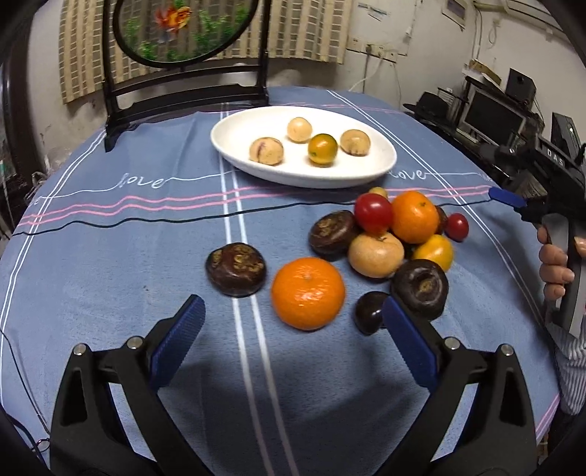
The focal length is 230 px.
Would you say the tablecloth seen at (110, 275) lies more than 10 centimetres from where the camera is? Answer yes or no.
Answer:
Yes.
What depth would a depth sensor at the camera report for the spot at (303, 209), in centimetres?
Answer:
22.3 centimetres from the camera.
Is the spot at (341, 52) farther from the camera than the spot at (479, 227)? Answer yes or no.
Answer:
Yes.
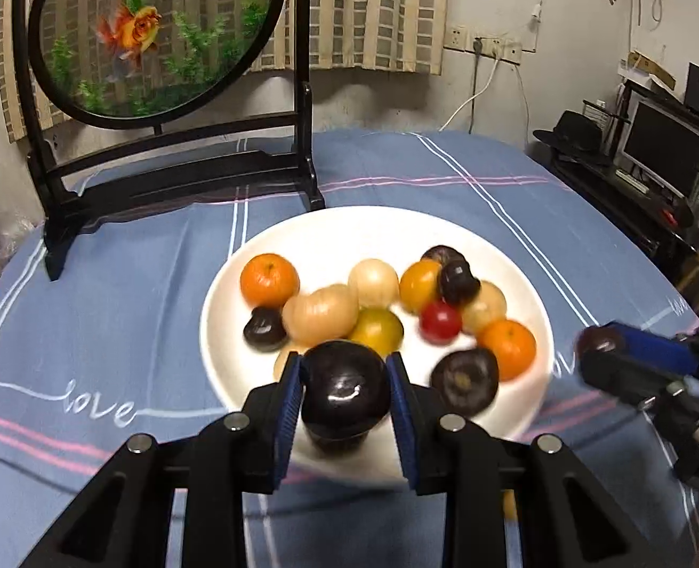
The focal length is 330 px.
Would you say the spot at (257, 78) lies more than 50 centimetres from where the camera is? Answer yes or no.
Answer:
Yes.
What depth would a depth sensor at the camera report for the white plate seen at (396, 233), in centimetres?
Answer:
31.3 centimetres from the camera.
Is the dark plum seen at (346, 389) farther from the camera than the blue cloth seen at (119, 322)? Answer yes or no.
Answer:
No.
